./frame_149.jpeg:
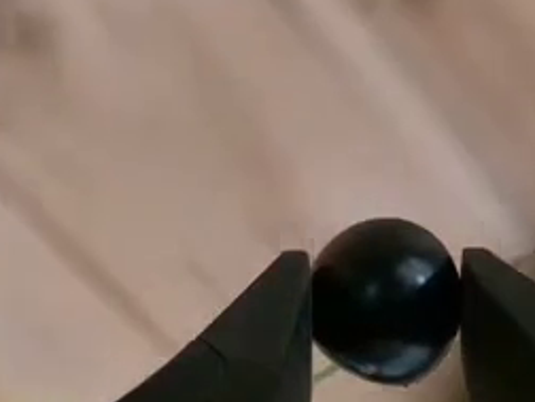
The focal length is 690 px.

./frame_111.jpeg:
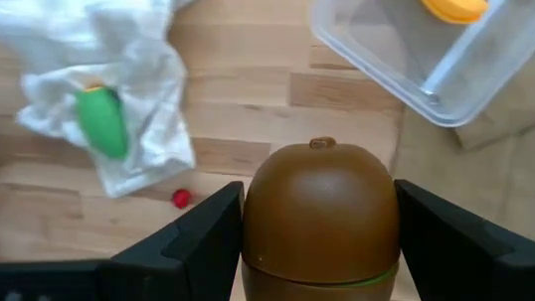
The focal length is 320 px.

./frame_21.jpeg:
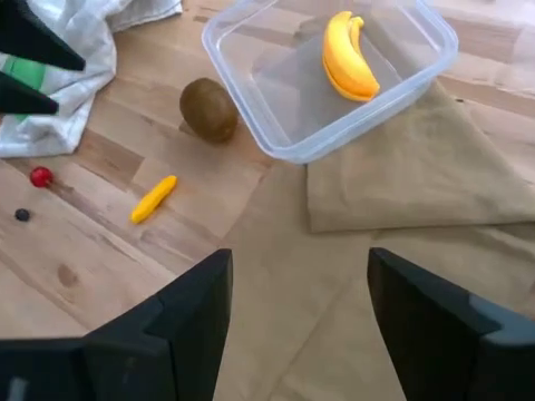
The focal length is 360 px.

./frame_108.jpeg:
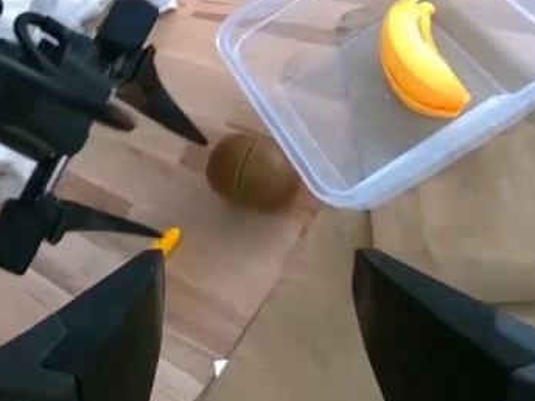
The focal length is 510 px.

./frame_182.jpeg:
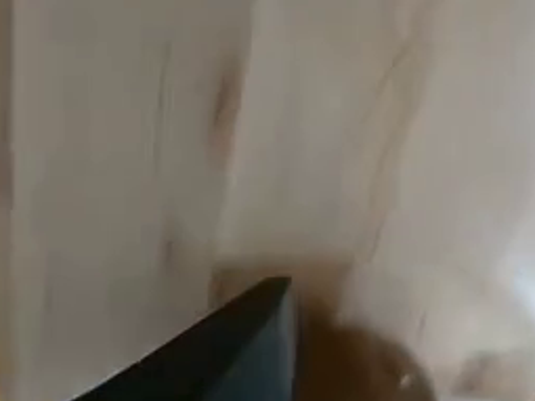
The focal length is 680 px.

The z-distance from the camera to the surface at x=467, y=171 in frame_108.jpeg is 33.9 cm.
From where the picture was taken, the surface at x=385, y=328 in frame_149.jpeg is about 9.7 cm away.
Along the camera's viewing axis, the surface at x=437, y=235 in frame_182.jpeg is 19.2 cm out.
